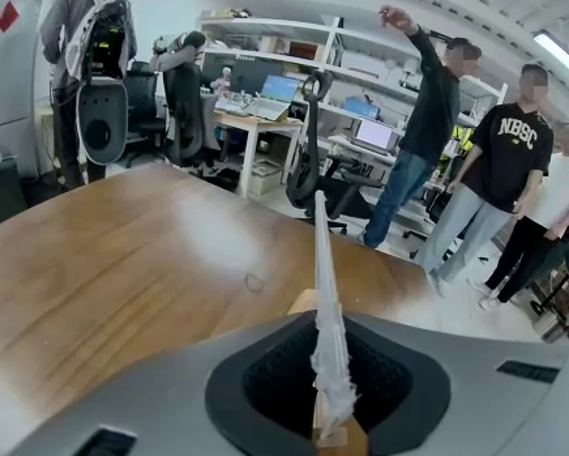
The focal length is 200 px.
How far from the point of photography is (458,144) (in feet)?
5.076

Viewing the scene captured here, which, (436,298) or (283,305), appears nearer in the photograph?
(283,305)

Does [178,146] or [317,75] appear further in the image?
[178,146]

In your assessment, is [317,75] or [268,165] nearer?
[317,75]

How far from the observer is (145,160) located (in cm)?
210.5

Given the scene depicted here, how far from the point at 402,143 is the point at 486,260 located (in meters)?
2.219

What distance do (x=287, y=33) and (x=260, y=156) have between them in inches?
64.39

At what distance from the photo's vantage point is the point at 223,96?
1.814 metres

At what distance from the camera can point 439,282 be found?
1310 mm

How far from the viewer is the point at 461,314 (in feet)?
3.632

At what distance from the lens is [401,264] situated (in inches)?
11.33

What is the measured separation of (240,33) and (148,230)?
344.4cm

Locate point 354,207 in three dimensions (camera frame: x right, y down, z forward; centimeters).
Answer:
(45.7, -13.6, 123.9)

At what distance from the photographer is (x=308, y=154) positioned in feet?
3.720

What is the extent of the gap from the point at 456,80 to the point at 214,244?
1.493 metres

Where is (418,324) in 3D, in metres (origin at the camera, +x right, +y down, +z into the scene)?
(0.152, 0.120, 0.190)

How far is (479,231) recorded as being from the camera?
39.08 inches
